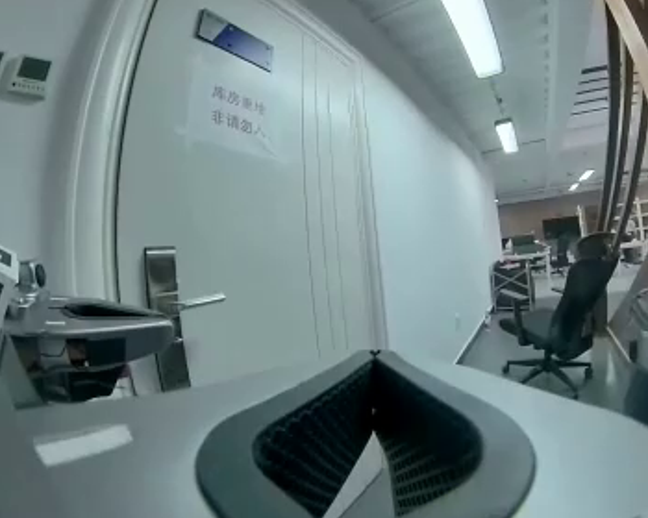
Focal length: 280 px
The scene depth at the lock plate at (165, 300) is 0.60 m.
The scene depth at point (132, 213) is 0.56 m.
The scene depth at point (534, 343) is 1.38 m.
The scene depth at point (463, 176) is 2.52 m.
